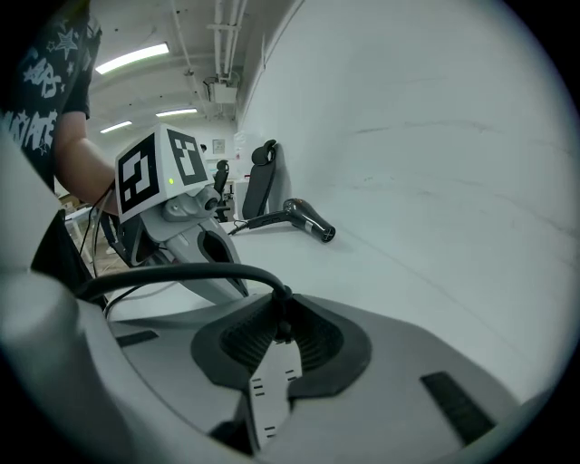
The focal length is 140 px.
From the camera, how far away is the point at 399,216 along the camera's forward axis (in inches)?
10.22

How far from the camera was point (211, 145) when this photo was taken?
4096 mm

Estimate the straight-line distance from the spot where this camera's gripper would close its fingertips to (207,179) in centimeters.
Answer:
13.4

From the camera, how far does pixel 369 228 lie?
34.3 centimetres

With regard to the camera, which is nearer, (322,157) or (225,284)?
(225,284)

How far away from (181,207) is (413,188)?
14.88 inches

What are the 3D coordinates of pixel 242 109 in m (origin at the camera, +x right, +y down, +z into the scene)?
(-1.158, -3.015, 2.716)

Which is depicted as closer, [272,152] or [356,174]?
[356,174]

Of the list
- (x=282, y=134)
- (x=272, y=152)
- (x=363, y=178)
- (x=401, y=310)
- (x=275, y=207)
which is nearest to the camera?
(x=401, y=310)

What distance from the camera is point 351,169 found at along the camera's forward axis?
0.368 m

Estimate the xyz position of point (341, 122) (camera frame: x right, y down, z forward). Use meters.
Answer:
(0.169, -0.338, 0.359)

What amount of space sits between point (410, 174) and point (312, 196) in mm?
402

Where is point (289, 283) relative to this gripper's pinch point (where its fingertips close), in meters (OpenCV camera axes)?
(0.009, 0.040, 0.116)

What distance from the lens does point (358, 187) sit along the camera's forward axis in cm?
35.7

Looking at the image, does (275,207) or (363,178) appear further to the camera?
(275,207)

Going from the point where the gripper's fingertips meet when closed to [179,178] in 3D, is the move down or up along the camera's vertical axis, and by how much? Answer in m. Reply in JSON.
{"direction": "up", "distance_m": 0.093}

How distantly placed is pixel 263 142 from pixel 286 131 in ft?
2.001

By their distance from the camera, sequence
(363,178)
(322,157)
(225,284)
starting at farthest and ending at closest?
(322,157), (363,178), (225,284)

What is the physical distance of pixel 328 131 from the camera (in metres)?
0.419

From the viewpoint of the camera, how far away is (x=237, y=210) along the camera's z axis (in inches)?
51.95

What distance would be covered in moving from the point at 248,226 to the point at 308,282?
25.5 centimetres

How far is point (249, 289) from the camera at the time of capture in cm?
20.6

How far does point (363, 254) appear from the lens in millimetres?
301

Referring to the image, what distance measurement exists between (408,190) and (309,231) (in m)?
0.256

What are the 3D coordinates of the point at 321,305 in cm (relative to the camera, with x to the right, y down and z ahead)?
(2.2, 5.1, 8.2)

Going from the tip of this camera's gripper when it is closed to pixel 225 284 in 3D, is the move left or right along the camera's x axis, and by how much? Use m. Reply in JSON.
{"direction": "left", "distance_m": 0.058}

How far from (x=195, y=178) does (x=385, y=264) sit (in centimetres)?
36.1
